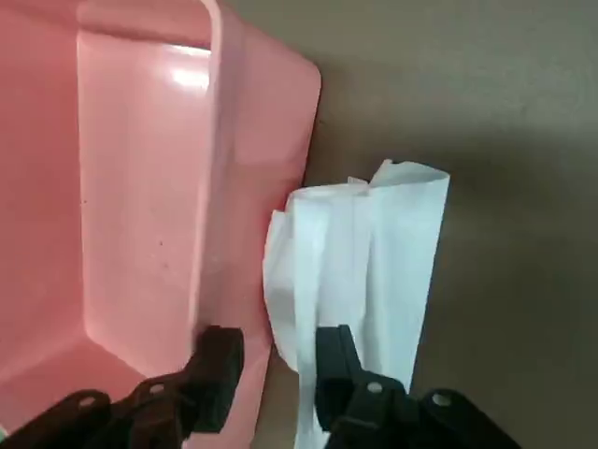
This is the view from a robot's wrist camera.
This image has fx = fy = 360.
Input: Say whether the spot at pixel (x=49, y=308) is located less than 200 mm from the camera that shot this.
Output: no
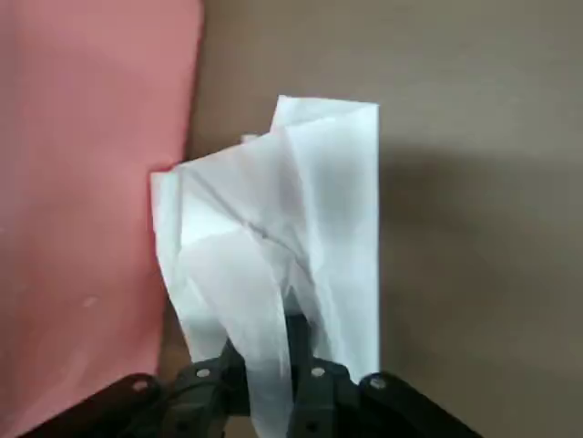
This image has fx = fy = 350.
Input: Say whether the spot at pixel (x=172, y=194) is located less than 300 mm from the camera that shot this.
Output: yes
